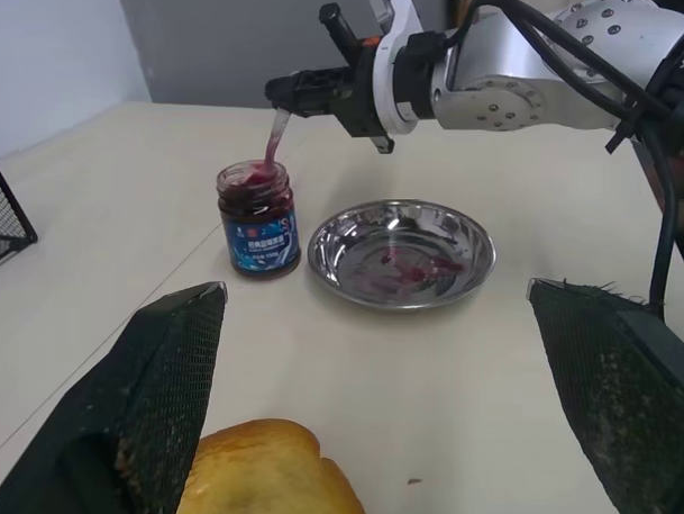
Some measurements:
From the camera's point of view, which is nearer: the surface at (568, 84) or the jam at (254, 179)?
The surface at (568, 84) is closest.

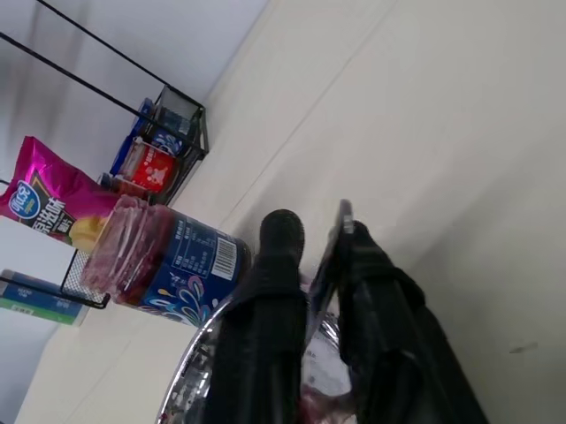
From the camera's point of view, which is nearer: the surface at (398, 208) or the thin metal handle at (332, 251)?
The thin metal handle at (332, 251) is closest.

